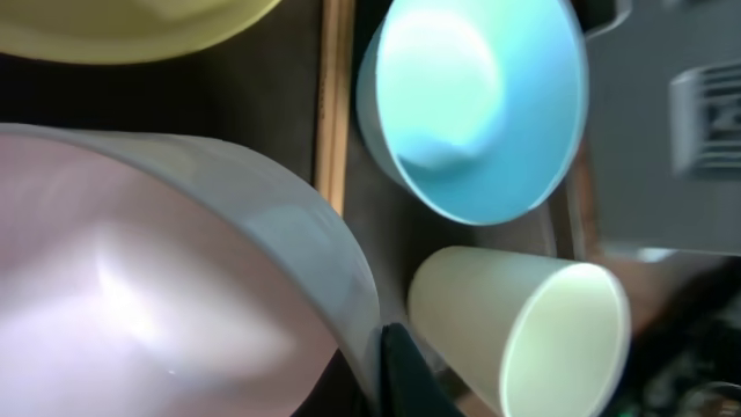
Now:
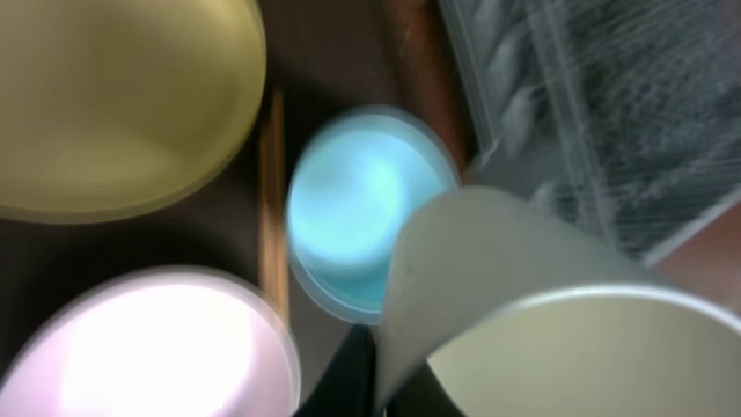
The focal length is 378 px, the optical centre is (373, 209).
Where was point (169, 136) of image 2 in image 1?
out of view
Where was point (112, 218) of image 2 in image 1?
[128, 70]
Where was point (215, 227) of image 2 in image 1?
[267, 92]
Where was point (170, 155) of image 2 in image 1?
out of view
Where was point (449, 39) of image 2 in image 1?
out of view
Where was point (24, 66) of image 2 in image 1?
out of view
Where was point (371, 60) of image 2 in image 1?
out of view
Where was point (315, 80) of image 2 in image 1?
out of view
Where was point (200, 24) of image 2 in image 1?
out of view
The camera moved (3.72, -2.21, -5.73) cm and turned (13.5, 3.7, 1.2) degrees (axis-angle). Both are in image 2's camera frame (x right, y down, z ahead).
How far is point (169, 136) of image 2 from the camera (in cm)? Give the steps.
Match in image 1: out of view, so can't triangulate
Estimated depth ≈ 22.0 cm
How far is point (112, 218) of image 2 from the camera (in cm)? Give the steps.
Match in image 1: (128, 70)
Lens distortion: small
Without the rotation = (128, 70) rotated by (-13.5, -3.7, -1.2) degrees = (105, 166)
Shift in y = 166 - 218 = -52 px
Pixels from centre = 166 - 209 = -43 px
Depth = (focal length × move down - pixels from centre × move ahead) / shift = (378 × (-2.21) - (-43) × (-5.73)) / (-52) = (-835.38 - 246.39) / (-52) = -1081.77 / (-52) = 20.8 cm
